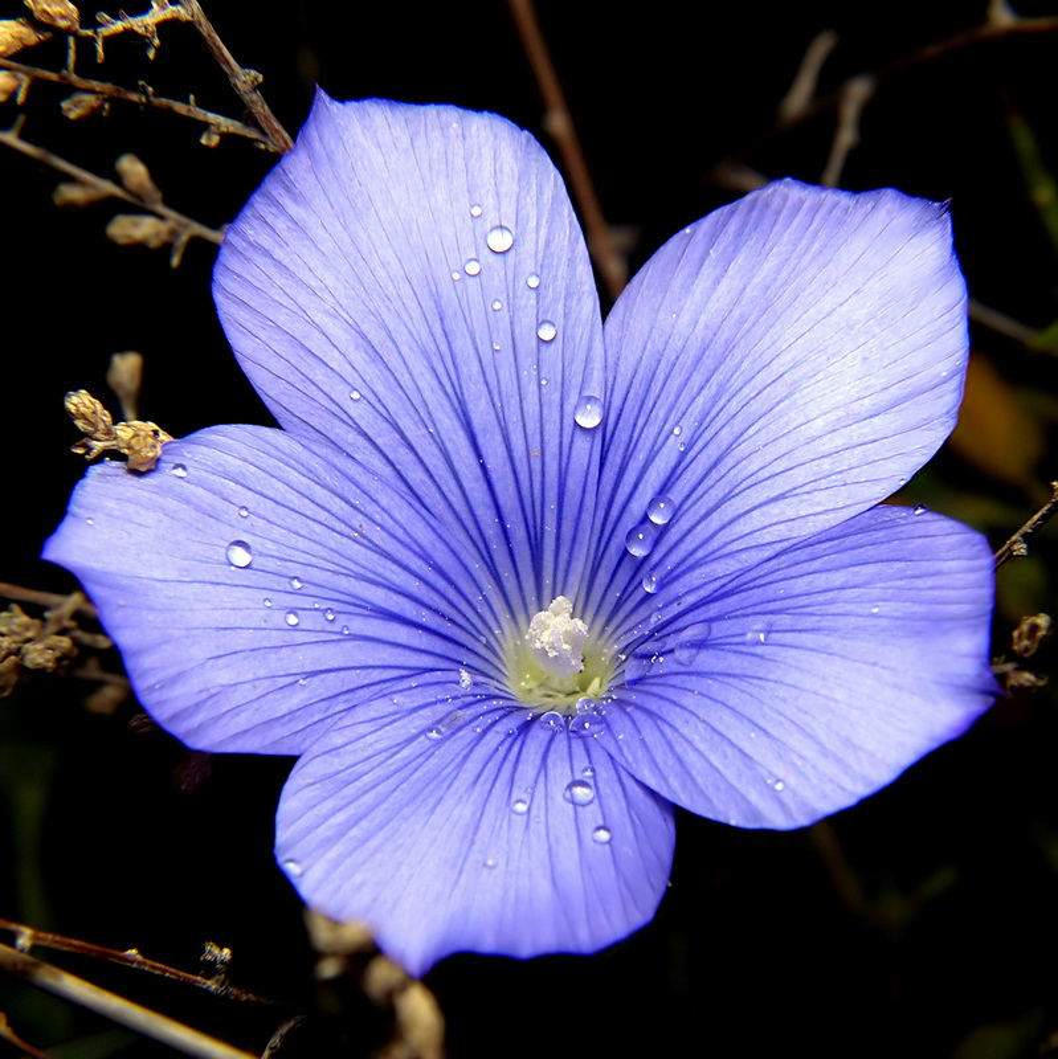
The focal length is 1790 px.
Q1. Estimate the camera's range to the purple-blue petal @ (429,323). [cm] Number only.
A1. 6.3

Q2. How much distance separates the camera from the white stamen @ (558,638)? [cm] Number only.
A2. 6.6

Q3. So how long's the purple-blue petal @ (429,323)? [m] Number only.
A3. 0.019

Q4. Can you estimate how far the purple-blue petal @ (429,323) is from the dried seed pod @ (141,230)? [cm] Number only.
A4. 1.3

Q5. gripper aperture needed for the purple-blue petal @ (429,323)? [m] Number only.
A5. 0.012

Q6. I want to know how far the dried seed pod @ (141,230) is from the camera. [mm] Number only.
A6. 68

